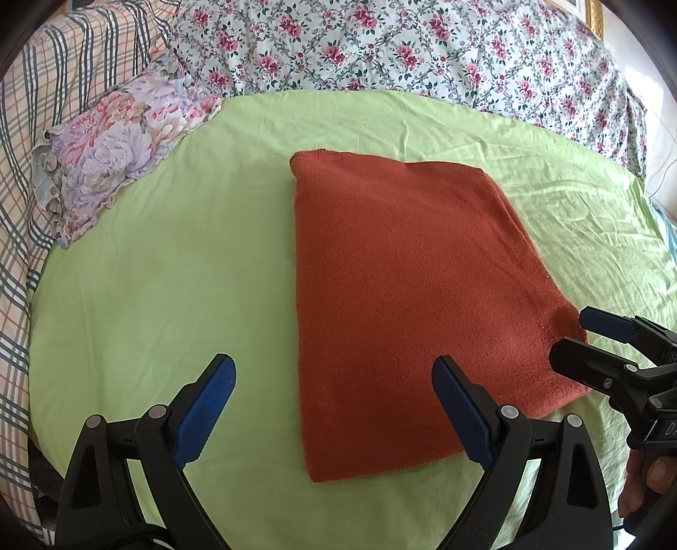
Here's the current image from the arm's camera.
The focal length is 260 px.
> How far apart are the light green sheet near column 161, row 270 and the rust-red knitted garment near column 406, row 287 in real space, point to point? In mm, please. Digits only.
237
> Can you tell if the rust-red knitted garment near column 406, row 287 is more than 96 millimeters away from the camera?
yes
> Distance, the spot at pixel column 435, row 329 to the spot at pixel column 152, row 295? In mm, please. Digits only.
251
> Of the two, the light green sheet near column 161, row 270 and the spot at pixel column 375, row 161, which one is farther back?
spot at pixel column 375, row 161
